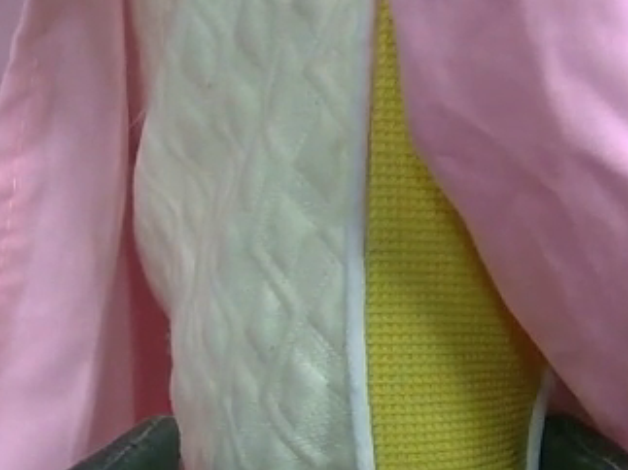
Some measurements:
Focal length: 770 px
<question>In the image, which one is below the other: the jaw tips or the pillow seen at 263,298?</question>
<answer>the jaw tips</answer>
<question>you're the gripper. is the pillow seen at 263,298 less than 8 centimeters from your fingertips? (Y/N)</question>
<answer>Y</answer>
